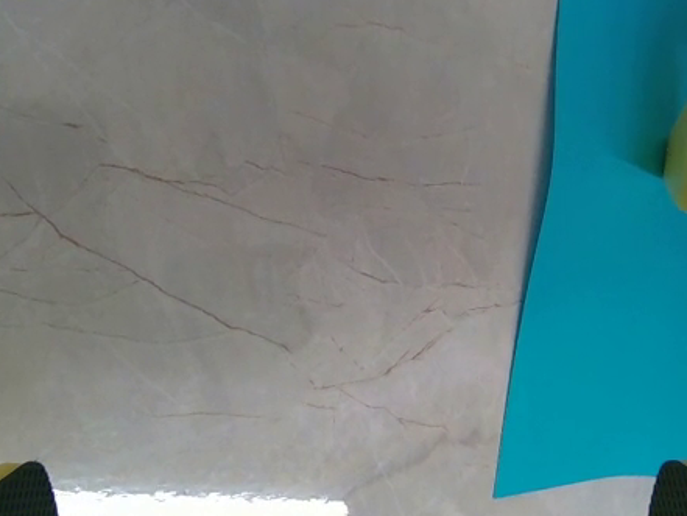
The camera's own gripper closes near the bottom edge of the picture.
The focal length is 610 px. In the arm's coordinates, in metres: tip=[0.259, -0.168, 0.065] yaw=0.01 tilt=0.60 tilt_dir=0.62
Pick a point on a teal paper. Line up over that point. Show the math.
Teal paper: pixel (670, 342)
Going straight down, the gripper lands at: (239, 397)
Error right in the image ≈ 0.149 m
Error up in the image ≈ -0.006 m, after correcting for the viewing angle (in raw pixels, the point is above the landing spot)
Image right, in the arm's axes = (cos(yaw), sin(yaw)) = (cos(0.01), sin(0.01)) = (1.000, 0.010)
Image up, in the arm's axes = (-sin(yaw), cos(yaw)) = (-0.010, 1.000)
Move = error right · image right + error up · image up = 0.149 · (1.000, 0.010) + (-0.006) · (-0.010, 1.000) = (0.149, -0.005) m
Goal = tip + move = (0.259, -0.168) + (0.149, -0.005) = (0.408, -0.173) m
Distance to move = √(0.149² + (-0.005)²) = 0.149 m
Lined up to begin with (within 0.02 m)? 0.149 ≥ 0.02, so no
